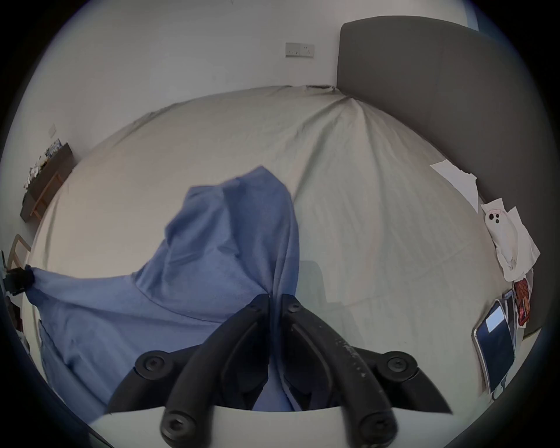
Query: Is the shirt seen at column 211, row 243 at less than 10in from the camera? Answer yes or no.
Result: Yes
Query: Is point column 167, row 261 at less than 9.7in from the camera? Answer yes or no.
Result: Yes
Query: Is point column 142, row 303 at less than 2in from the camera? Answer yes or no.
Result: No
Query: Is point column 203, row 230 at less than 10in from the camera? Answer yes or no.
Result: Yes
Query: Is point column 183, row 272 at less than 10in from the camera? Answer yes or no.
Result: Yes
Query: Is point column 377, row 301 at less than 3in from the camera? Answer yes or no.
Result: No
Query: depth from camera for point column 146, row 159
Use inches. A rough figure will do. Digits only.
Result: 12
Query: If you measured straight from point column 142, row 303 to the shirt seen at column 211, row 243 with a ruler, what would you get (inches)? A rough figure will do. Digits only.
Result: 4
